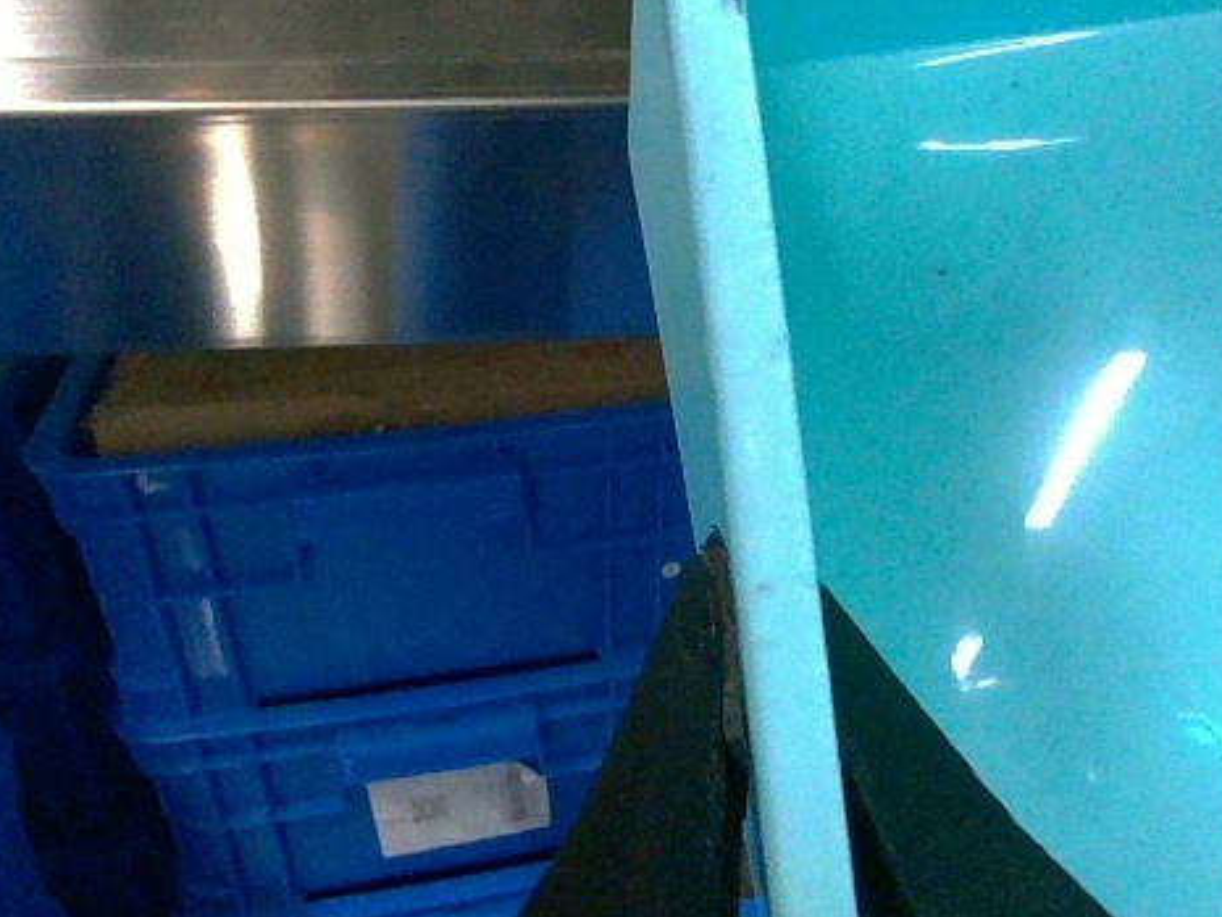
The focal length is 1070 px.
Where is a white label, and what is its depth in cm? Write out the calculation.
Location: (479, 802)
Endpoints: (375, 821), (546, 794)
Apparent size = √((546 − 375)² + (821 − 794)²) = 173 px
Actual size ≈ 8.7 cm
Distance from the camera = focal length × actual size / apparent size = 1070 × 8.7 / 173 = 53.8 cm
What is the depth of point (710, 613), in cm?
8.6
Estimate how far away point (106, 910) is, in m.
0.586
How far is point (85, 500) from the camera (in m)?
0.446
